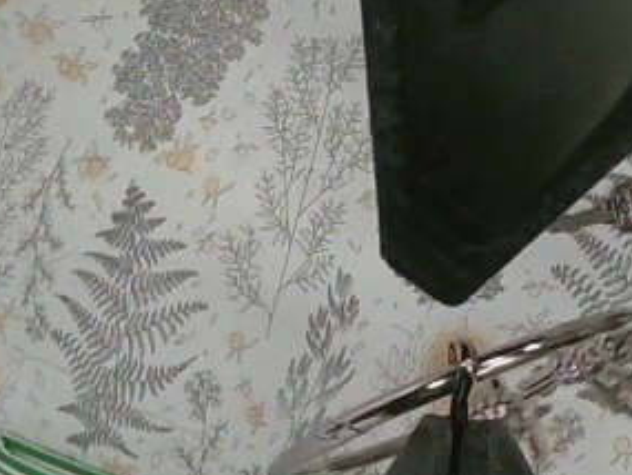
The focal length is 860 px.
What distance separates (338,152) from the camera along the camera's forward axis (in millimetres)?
475

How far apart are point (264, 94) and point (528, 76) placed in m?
0.42

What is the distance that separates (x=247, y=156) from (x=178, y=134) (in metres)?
0.05

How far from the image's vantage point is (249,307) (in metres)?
0.48

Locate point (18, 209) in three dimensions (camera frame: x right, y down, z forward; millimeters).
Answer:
(-175, -15, 560)

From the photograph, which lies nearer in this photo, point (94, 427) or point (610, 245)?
point (610, 245)

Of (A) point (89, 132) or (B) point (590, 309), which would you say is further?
(A) point (89, 132)

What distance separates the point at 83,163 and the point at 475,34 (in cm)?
48.0

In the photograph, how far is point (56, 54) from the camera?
1.846 feet

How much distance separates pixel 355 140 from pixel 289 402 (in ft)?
0.47

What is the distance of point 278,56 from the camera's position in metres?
0.50

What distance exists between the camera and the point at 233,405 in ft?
1.58

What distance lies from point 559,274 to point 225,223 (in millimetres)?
190

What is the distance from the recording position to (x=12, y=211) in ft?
1.84

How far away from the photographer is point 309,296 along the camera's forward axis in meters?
0.47

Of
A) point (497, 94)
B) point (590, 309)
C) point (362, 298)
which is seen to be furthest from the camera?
point (362, 298)

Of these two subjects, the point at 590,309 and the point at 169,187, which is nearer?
the point at 590,309

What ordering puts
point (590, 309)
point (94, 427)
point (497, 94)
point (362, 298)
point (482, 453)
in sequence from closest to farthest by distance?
point (497, 94) → point (482, 453) → point (590, 309) → point (362, 298) → point (94, 427)

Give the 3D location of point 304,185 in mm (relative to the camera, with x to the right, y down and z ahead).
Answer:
(-5, -27, 481)

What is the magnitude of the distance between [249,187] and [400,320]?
0.12 meters

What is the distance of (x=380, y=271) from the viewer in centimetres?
45.6

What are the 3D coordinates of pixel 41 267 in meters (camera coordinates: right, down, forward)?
(-0.160, 0.019, 0.547)

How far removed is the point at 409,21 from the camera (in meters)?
0.09
